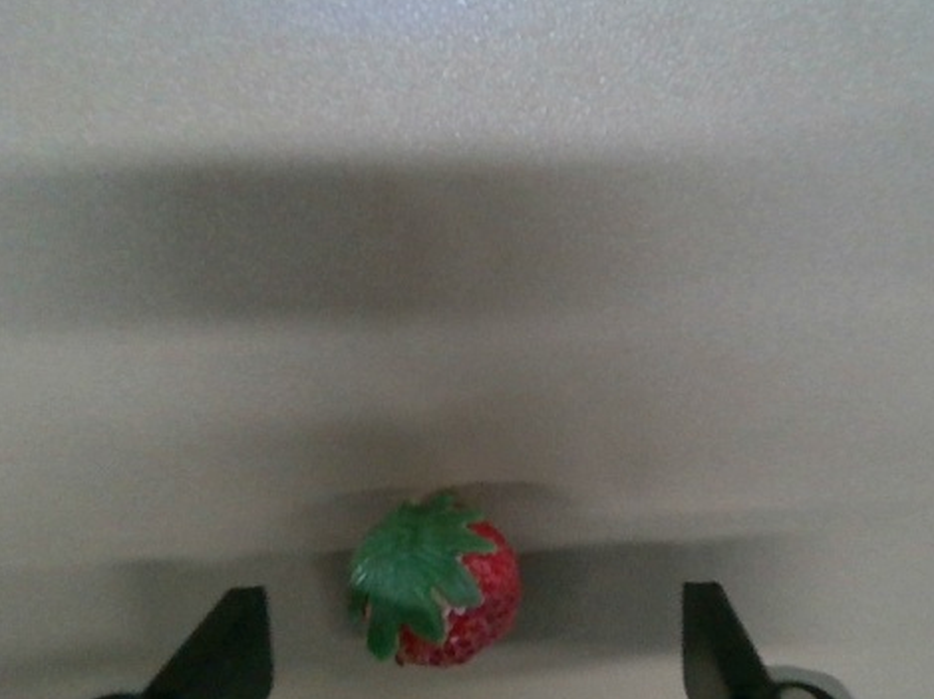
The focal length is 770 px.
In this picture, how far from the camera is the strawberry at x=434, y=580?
around 0.14 meters

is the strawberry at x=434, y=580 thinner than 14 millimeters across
nope

